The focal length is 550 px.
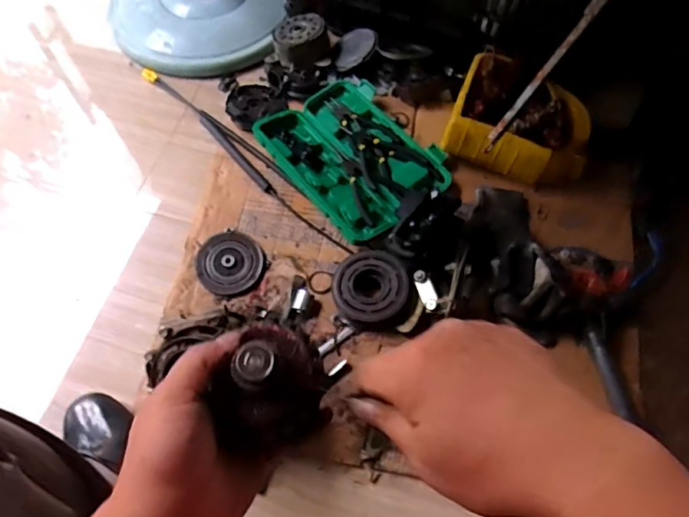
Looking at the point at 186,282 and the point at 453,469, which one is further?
the point at 186,282

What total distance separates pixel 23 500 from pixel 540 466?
36.5cm

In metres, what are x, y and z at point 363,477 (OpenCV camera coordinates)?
(0.025, 0.289, 0.722)

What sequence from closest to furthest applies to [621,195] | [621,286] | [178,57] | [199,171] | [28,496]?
1. [28,496]
2. [621,286]
3. [621,195]
4. [199,171]
5. [178,57]

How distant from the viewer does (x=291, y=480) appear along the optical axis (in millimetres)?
728

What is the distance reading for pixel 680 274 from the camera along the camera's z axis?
32.72 inches

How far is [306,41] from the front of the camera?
1019 millimetres

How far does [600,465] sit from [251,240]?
28.61 inches

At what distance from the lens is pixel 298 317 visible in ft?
2.713

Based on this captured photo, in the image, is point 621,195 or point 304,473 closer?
point 304,473

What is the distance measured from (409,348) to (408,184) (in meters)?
0.684

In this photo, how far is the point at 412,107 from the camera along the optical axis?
1006 mm

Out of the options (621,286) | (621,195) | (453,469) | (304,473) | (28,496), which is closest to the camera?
(453,469)

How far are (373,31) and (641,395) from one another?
0.771 m

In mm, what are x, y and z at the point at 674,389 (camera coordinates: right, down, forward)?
(459, 182, 763)

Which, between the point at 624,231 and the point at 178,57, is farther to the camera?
the point at 178,57

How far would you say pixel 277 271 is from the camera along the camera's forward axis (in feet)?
2.822

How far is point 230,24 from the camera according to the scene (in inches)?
43.50

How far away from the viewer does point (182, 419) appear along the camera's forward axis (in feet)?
0.959

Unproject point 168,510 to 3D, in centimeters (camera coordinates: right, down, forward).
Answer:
(-9.0, 12.9, 28.1)

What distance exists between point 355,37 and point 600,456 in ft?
3.190

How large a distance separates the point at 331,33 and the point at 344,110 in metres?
0.225

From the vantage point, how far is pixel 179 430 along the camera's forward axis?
289mm
